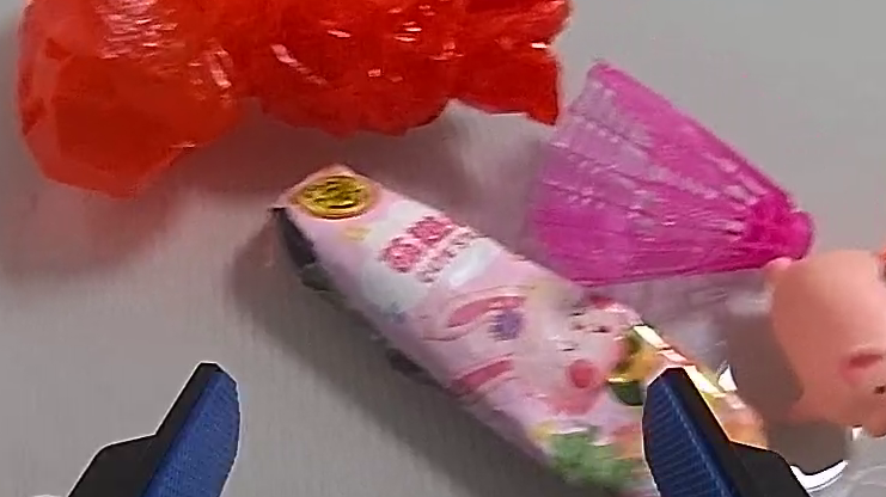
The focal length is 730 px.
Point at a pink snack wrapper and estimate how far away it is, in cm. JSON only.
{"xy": [550, 362], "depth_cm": 14.2}
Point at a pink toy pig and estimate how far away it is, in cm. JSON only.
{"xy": [849, 336], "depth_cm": 13.9}
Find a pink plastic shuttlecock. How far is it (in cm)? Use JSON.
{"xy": [677, 179], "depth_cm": 15.7}
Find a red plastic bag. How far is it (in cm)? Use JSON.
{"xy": [165, 17], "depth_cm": 14.6}
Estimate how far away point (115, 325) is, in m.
0.164
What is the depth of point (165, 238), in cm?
18.0
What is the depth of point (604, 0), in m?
0.246
